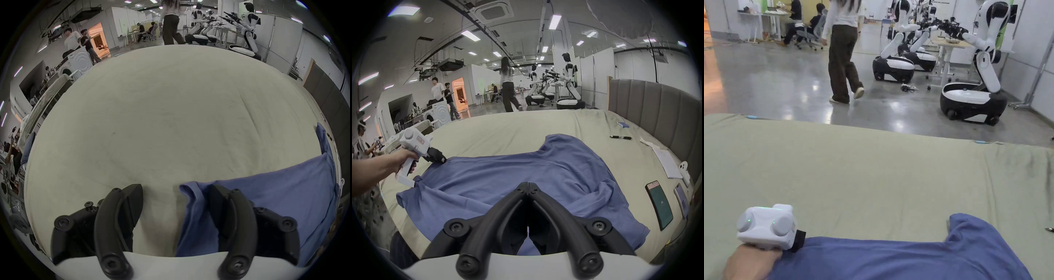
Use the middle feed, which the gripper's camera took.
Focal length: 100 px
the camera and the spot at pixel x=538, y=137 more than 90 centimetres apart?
no
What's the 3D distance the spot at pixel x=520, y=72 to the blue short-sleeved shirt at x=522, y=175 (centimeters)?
800.9 centimetres
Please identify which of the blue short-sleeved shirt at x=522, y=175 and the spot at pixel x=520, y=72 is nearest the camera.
the blue short-sleeved shirt at x=522, y=175
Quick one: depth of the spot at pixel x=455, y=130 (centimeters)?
74.9 centimetres
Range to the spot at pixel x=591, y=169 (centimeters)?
24.5 centimetres
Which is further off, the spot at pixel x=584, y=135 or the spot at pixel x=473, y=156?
the spot at pixel x=584, y=135
